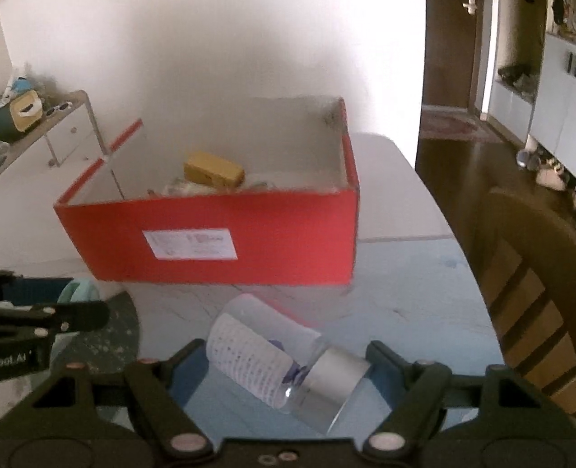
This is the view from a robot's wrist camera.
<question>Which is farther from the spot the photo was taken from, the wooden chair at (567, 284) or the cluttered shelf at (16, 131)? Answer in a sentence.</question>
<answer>For the wooden chair at (567, 284) versus the cluttered shelf at (16, 131), the deeper object is the cluttered shelf.</answer>
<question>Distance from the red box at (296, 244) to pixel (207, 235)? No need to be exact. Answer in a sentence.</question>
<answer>The actual distance between pixel (207, 235) and the red box at (296, 244) is close to 7 cm.</answer>
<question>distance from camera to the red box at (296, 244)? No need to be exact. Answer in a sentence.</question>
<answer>In camera coordinates, the red box at (296, 244) has a depth of 26 cm.</answer>
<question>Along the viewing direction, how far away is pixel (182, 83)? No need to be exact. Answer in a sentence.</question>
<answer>Along the camera's viewing axis, pixel (182, 83) is 109 cm out.</answer>
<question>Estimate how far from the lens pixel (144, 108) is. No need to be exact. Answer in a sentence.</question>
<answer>Pixel (144, 108) lies at roughly 114 cm from the camera.</answer>
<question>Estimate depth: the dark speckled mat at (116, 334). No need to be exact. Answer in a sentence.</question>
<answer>In camera coordinates, the dark speckled mat at (116, 334) has a depth of 27 cm.</answer>
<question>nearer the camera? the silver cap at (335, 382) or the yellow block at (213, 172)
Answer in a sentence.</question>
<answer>From the camera's viewpoint, the closer of the silver cap at (335, 382) and the yellow block at (213, 172) is the silver cap.</answer>
